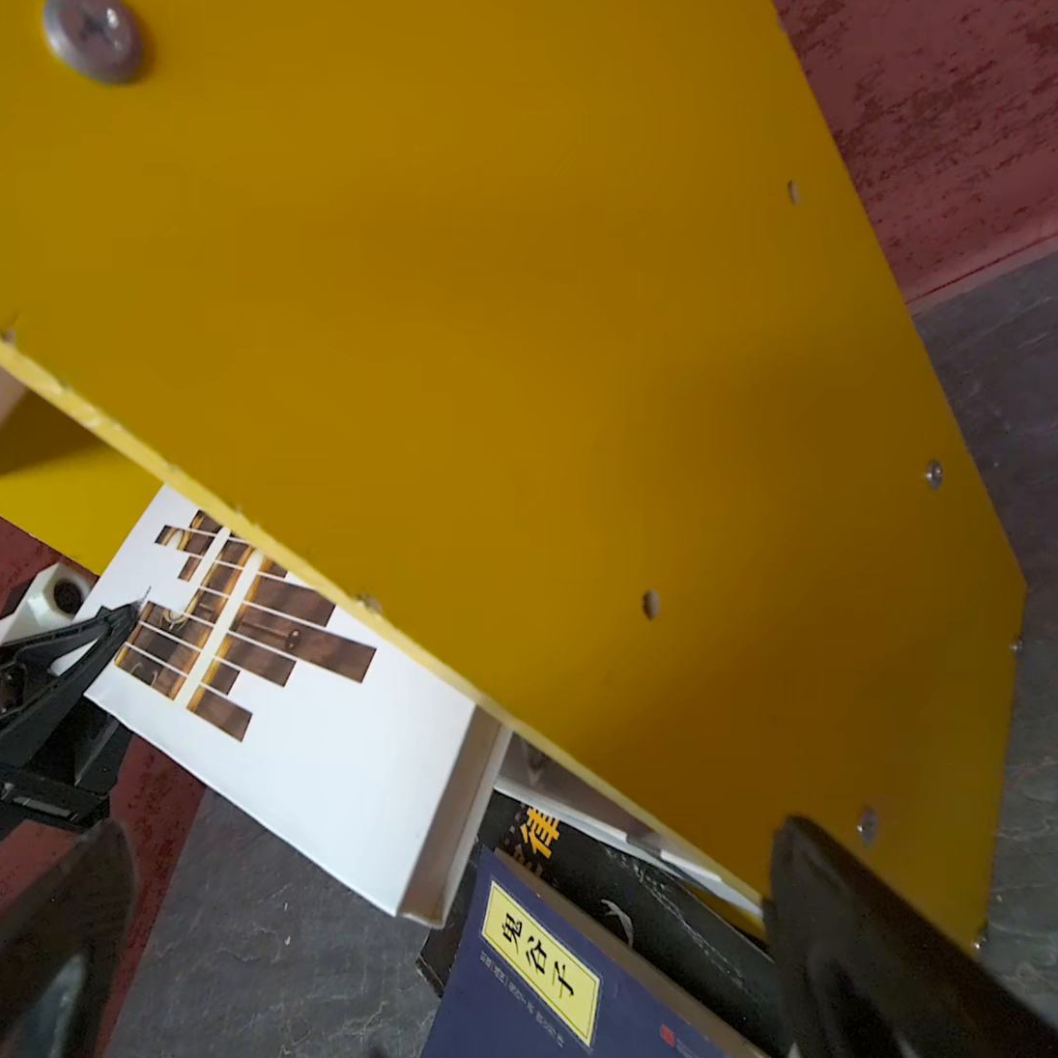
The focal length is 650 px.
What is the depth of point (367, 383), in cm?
10.2
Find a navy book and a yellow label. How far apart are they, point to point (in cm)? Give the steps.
Navy book: pixel (558, 1013), depth ~ 33.5 cm
Yellow label: pixel (532, 953), depth ~ 35.8 cm
Offset across the image ~ 1.7 cm
Depth offset = 35.8 - 33.5 = 2.3 cm
Total distance = sqrt(offset across the image**2 + depth offset**2) = sqrt(1.7**2 + 2.3**2) = 2.9 cm
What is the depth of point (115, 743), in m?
0.343
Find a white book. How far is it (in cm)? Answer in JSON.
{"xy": [255, 683], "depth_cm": 24.6}
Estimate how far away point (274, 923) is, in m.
0.574
